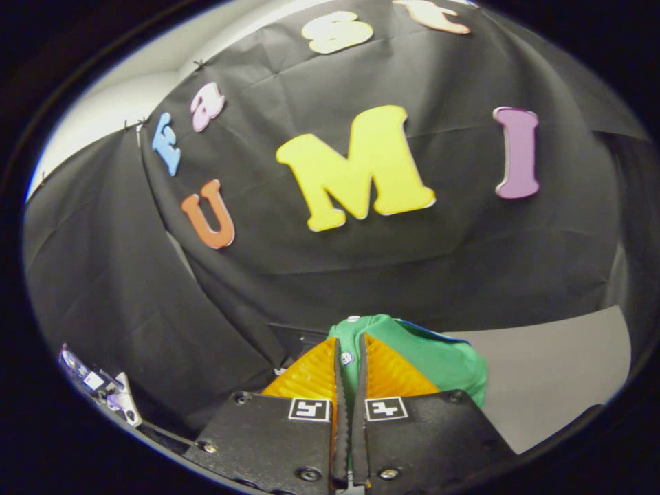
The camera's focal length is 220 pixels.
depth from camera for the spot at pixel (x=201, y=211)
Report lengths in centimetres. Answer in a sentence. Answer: Along the camera's viewing axis, the spot at pixel (x=201, y=211) is 84.4 cm out.
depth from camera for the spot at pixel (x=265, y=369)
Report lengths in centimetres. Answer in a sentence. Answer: Along the camera's viewing axis, the spot at pixel (x=265, y=369) is 120.0 cm out.
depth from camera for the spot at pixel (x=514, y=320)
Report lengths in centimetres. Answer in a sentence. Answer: Along the camera's viewing axis, the spot at pixel (x=514, y=320) is 56.1 cm out.
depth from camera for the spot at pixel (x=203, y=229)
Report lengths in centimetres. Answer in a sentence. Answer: Along the camera's viewing axis, the spot at pixel (x=203, y=229) is 89.3 cm out.
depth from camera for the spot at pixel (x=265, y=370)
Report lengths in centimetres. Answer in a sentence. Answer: Along the camera's viewing axis, the spot at pixel (x=265, y=370) is 120.0 cm out.
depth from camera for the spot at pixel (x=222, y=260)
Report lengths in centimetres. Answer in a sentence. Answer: Along the camera's viewing axis, the spot at pixel (x=222, y=260) is 95.2 cm out.
